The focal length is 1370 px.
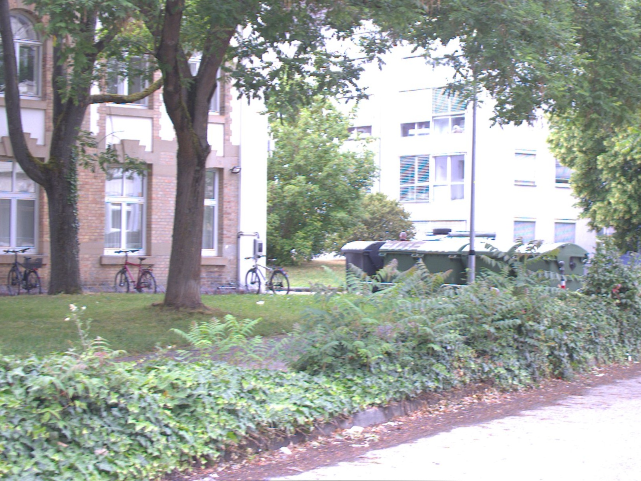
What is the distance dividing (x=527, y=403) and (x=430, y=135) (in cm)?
5299

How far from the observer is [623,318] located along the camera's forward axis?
1676cm

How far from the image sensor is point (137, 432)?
744cm

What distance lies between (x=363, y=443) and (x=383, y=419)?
25.8 inches

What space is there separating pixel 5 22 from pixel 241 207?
771cm

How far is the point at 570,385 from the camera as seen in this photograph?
14.1 metres

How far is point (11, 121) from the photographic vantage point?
3203 centimetres

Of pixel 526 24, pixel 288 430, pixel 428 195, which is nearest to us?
pixel 288 430

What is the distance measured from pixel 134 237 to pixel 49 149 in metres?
3.17

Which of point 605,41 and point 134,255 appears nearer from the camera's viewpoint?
point 605,41

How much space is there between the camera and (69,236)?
26.6 metres

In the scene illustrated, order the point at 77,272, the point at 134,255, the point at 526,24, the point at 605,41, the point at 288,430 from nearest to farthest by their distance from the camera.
the point at 288,430
the point at 526,24
the point at 605,41
the point at 77,272
the point at 134,255

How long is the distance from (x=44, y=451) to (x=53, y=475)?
6.1 inches

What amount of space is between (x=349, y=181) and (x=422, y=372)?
40355mm

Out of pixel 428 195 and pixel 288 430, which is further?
pixel 428 195

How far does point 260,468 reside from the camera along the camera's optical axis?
8.34m

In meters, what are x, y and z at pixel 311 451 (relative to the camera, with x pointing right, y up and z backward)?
(-0.06, -1.38, -9.04)

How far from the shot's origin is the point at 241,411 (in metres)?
8.24

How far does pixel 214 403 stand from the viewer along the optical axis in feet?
27.0

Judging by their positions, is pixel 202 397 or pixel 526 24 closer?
pixel 202 397

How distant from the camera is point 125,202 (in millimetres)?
33985

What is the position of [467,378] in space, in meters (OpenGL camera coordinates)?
(1.28, -1.19, -11.94)

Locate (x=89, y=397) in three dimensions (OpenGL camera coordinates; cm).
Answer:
(-119, -81, -710)
